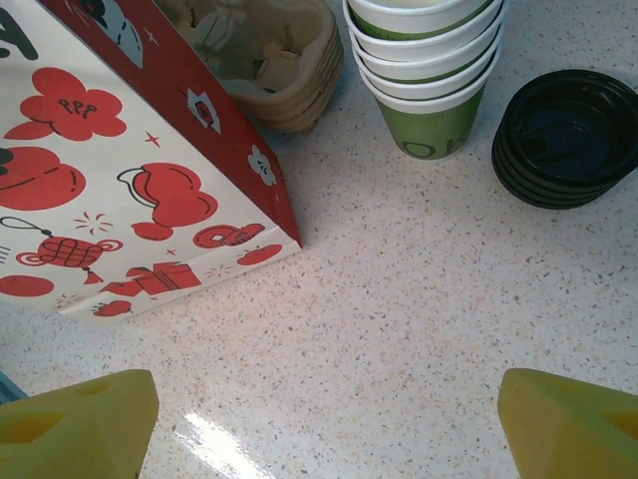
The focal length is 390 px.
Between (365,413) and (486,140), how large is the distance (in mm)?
247

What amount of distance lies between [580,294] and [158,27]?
1.061 ft

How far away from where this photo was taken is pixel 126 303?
1.130 feet

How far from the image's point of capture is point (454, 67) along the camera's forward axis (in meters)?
0.213

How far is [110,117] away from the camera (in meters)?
0.167

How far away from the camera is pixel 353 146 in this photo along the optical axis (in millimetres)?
368

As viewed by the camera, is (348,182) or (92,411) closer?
(92,411)

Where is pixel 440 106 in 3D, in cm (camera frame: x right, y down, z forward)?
(7.4, -8.5, 24.2)

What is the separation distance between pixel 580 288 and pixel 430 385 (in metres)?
0.131

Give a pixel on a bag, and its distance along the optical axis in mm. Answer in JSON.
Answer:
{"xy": [150, 160], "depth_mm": 196}

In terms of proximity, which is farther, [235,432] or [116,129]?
[235,432]

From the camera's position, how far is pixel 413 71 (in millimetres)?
214

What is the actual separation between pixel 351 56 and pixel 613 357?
1.131ft

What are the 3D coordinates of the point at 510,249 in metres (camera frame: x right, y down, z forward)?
(0.149, 0.005, 0.303)

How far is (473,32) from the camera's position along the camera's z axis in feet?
0.637

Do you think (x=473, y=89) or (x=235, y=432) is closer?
(x=473, y=89)

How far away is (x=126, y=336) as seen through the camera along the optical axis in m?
0.382

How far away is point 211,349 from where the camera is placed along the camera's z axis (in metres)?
0.352
